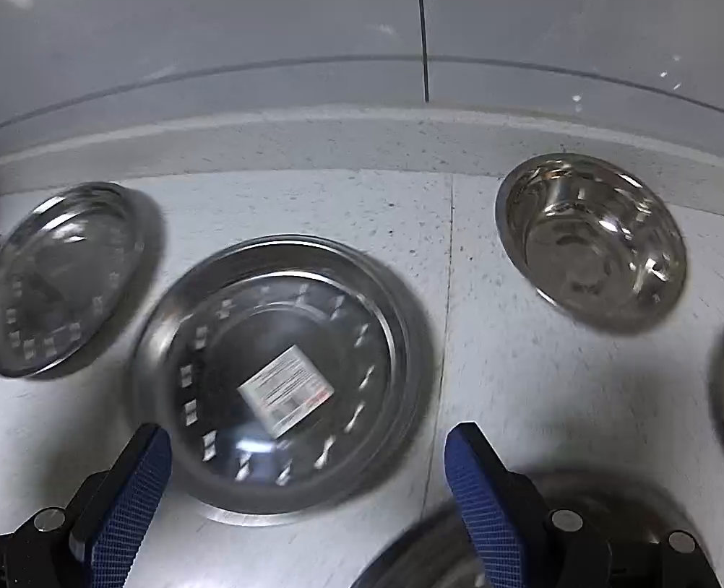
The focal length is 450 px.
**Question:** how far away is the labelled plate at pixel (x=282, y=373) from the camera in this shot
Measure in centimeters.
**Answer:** The camera is 24.9 cm from the labelled plate at pixel (x=282, y=373).

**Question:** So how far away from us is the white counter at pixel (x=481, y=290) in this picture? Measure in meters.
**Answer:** About 0.269 m from the camera.

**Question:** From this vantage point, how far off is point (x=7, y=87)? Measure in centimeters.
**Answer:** Around 30.2 cm.

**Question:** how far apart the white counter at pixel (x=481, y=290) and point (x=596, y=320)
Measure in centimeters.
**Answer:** Roughly 7.7 cm.

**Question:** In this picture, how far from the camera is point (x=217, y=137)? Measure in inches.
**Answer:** The camera is 12.7 in from point (x=217, y=137).

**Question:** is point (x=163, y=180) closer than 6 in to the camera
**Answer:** no

